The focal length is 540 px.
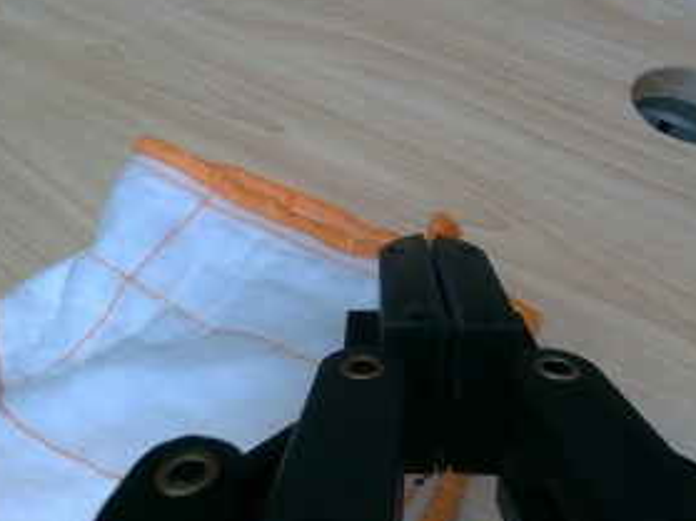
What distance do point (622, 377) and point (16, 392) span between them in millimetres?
173

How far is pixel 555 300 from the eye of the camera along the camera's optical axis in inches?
6.86

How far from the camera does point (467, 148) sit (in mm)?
213

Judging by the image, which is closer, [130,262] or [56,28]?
[130,262]

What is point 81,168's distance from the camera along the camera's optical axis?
0.216 metres

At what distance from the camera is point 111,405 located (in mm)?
143

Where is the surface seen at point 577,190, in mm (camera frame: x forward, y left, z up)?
(199, -86, 26)

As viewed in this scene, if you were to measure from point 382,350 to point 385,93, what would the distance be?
0.178 m

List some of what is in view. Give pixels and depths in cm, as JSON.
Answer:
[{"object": "cloth", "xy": [96, 360], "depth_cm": 15.8}]

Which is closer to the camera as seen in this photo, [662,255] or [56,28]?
[662,255]

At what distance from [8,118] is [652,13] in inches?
11.83

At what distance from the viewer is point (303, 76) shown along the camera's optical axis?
241mm

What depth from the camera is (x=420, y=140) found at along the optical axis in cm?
21.6

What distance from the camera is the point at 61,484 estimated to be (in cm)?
12.9

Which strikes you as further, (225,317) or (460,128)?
(460,128)

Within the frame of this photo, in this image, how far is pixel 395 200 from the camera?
20.0 centimetres

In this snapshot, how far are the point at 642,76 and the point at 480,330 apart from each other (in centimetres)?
21.4

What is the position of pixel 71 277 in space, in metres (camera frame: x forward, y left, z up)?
(0.177, 0.089, -0.006)
